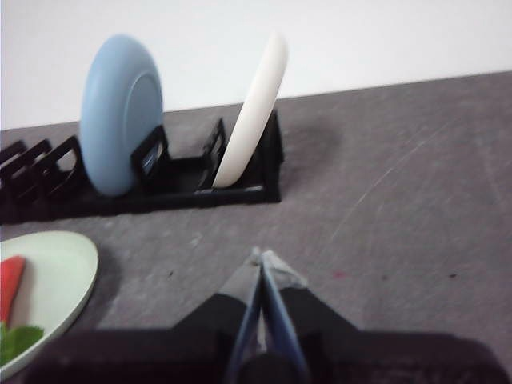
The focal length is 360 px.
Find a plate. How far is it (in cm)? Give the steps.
Pixel: (122, 103)
Edge pixels: (114, 195), (129, 36)
Size in pixels = sqrt((129 - 114)^2 + (195 - 36)^2) = 160 px
Actual size ≈ 18.0 cm
Distance from the camera = focal length * actual size / size in pixels = 360 * 18.0 / 160 = 40.5 cm
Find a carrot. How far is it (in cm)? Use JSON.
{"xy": [11, 267], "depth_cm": 36.8}
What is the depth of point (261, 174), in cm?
43.9
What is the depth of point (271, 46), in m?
0.356
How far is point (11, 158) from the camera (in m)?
0.518
